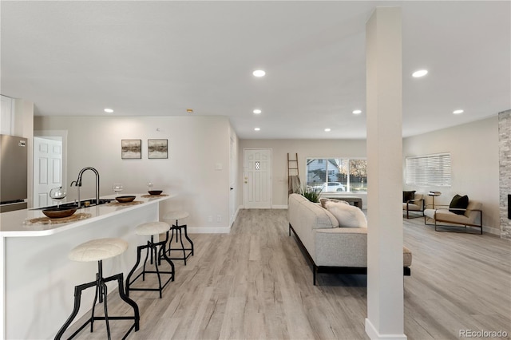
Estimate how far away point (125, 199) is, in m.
2.57
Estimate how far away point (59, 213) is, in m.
1.61
